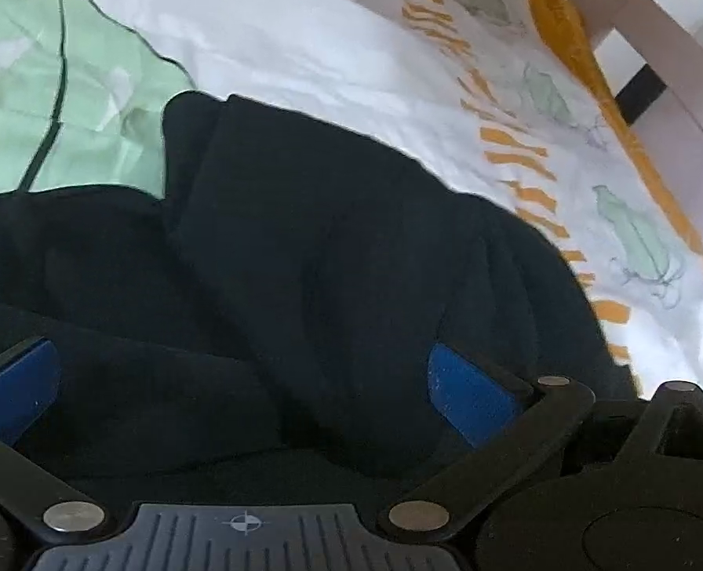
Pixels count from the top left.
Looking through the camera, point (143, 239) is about 0.208 m away.
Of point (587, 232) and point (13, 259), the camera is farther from point (587, 232).
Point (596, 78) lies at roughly 0.930 m from the camera.
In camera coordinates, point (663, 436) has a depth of 0.084 m.
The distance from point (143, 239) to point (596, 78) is 0.955 m.
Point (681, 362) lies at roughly 0.491 m from the camera.
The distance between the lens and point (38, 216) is 0.179 m.
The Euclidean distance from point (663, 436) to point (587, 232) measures 0.492 m.
